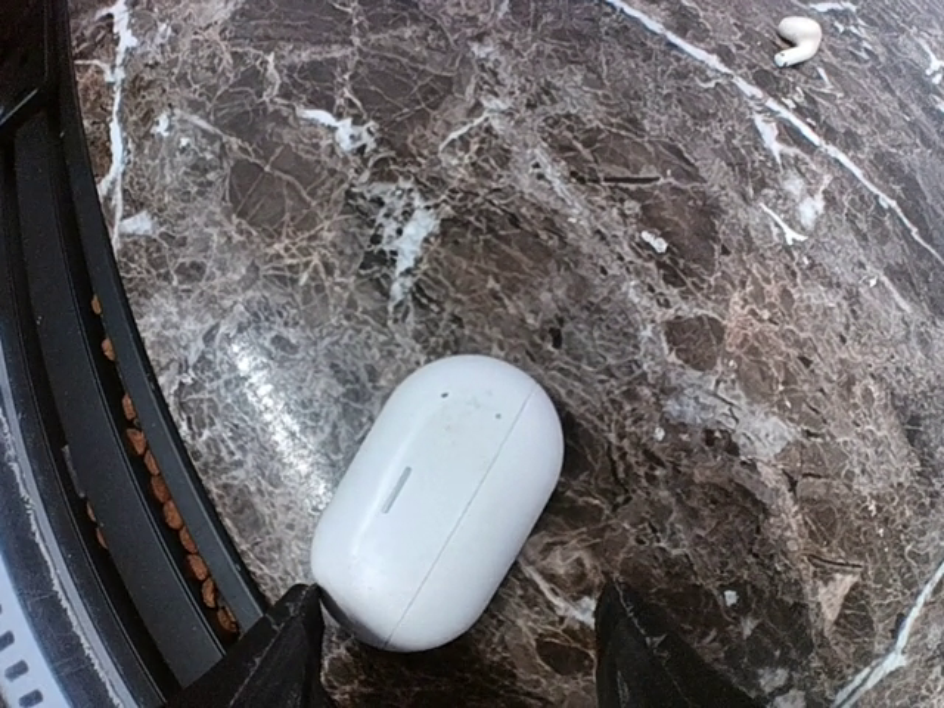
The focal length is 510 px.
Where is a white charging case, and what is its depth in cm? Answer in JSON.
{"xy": [431, 515], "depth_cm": 9.0}
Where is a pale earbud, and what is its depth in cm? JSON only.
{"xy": [801, 30], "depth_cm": 13.6}
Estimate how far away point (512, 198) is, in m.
0.133
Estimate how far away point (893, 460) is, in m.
0.110
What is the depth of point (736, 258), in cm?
12.6
